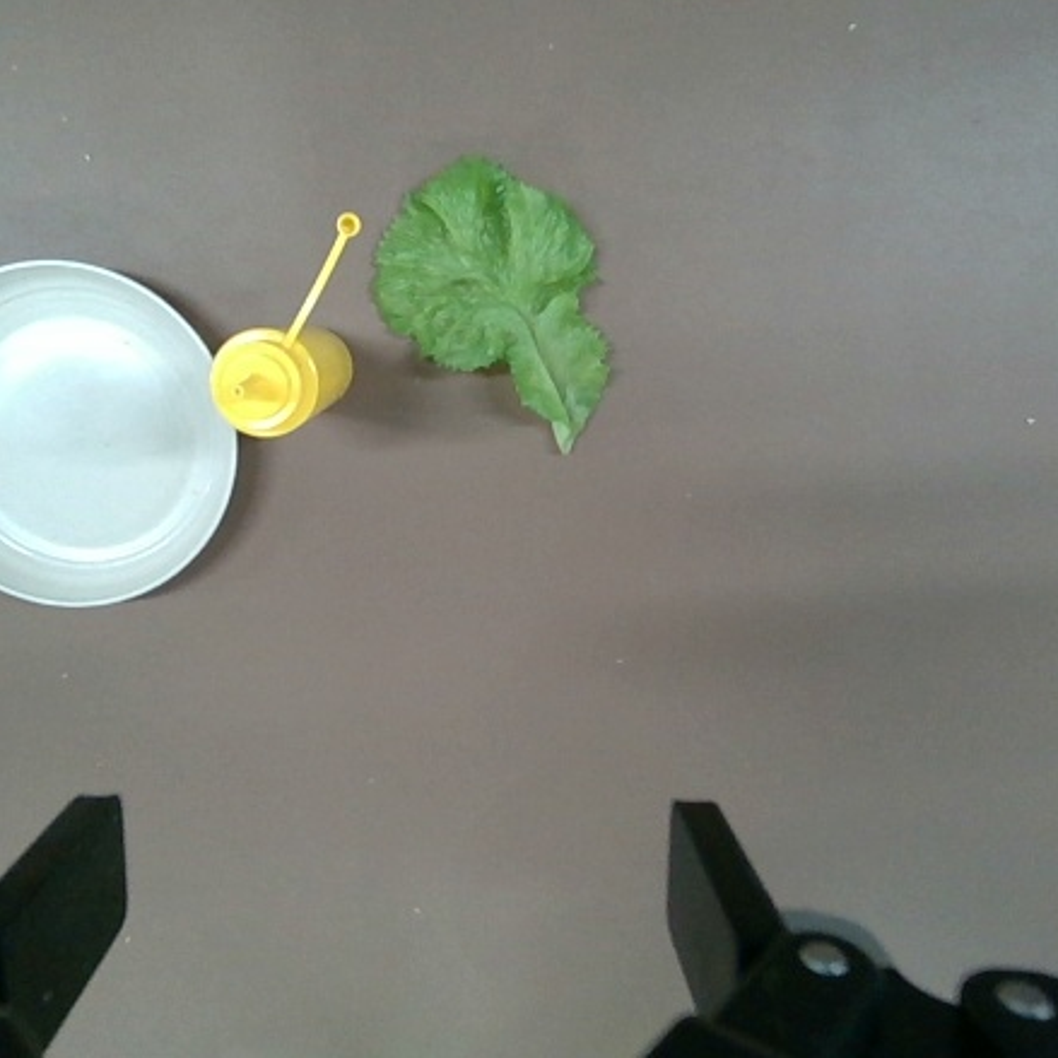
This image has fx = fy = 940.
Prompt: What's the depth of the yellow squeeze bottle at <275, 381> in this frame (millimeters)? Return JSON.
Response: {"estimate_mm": 401}

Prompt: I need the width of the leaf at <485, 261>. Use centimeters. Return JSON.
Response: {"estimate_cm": 14.1}

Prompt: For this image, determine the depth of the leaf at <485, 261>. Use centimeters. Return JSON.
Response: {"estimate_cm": 51.8}

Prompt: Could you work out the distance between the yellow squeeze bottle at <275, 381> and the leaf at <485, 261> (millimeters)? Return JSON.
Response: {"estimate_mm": 169}

